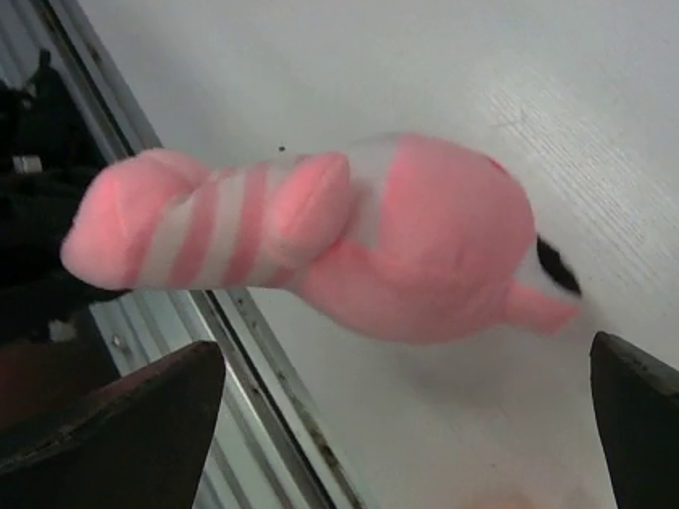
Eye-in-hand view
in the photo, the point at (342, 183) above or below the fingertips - above
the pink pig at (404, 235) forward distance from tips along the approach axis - 62mm
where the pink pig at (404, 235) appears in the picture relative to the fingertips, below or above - above
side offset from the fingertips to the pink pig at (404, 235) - left 2mm
